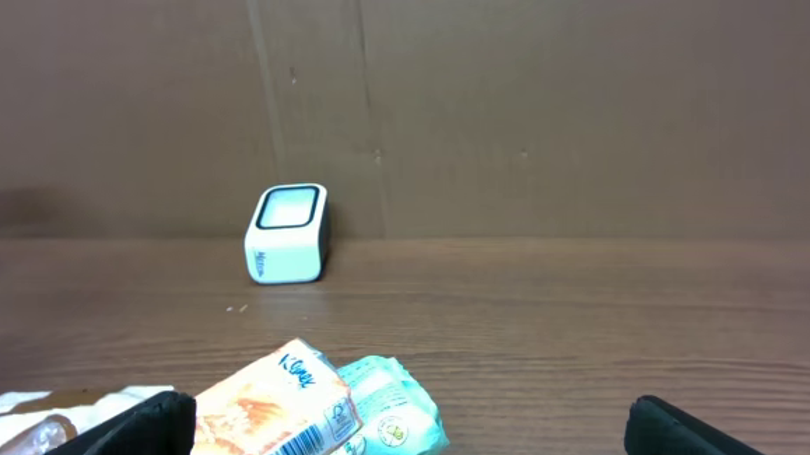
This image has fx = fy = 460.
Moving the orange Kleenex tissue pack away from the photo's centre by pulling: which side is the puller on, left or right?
left
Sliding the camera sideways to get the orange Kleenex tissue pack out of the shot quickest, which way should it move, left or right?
right
